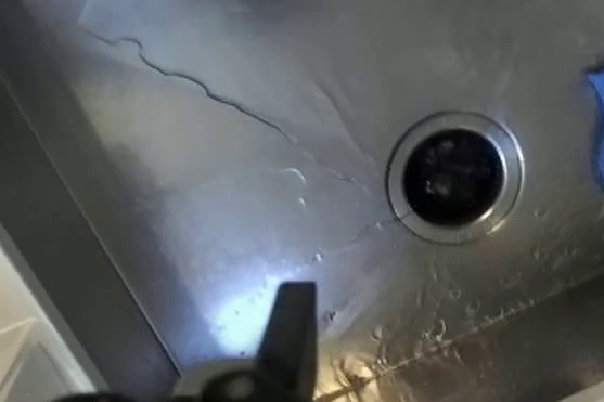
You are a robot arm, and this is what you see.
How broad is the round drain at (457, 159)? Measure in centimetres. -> About 11.5 centimeters
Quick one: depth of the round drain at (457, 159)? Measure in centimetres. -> About 66.6 centimeters
